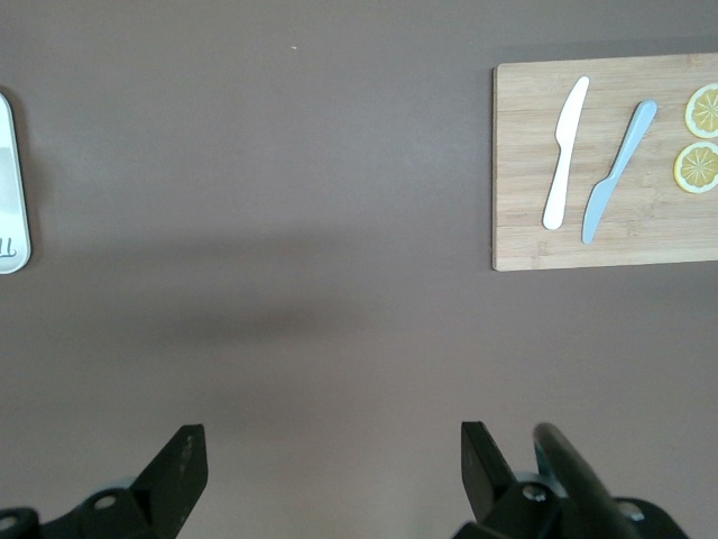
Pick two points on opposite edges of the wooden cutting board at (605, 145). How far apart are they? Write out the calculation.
Real size ≈ 23.7 cm
Opposite edges: (605, 58), (605, 265)
Size in pixels = 265 - 58 = 207 px
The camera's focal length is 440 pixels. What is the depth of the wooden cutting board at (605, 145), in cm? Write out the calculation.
Depth = focal length × real size / size in pixels = 440 × 23.7 / 207 = 50.4 cm
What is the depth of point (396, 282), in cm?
54.2
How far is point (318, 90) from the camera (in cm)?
49.7
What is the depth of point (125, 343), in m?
0.554
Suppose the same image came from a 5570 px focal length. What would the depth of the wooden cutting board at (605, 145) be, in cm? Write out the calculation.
Depth = focal length × real size / size in pixels = 5570 × 23.7 / 207 = 637.7 cm
